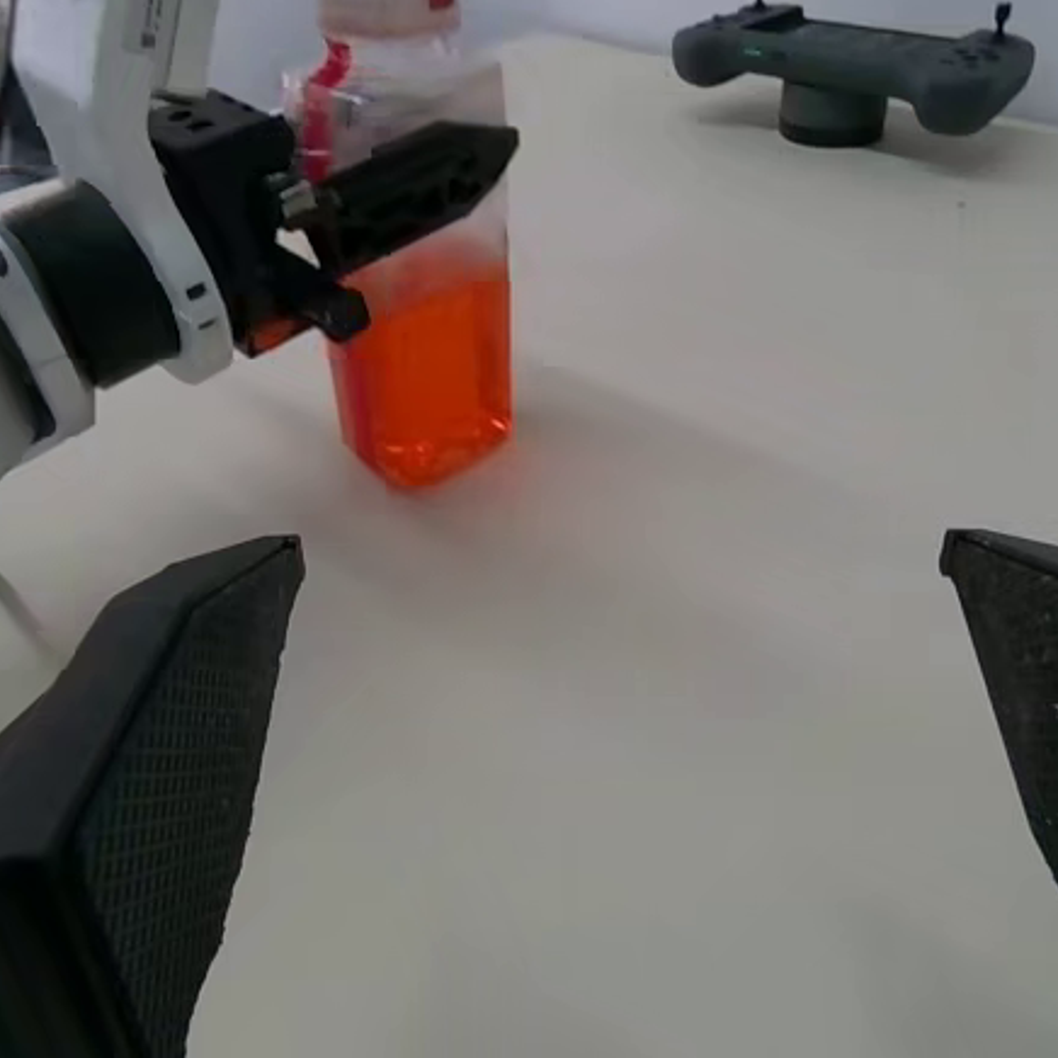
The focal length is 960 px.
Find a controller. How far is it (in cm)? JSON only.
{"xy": [840, 69], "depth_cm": 54.9}
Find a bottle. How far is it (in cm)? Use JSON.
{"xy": [425, 379], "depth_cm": 32.0}
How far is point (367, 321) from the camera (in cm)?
27.3
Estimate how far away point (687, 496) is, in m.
0.32
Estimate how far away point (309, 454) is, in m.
0.35
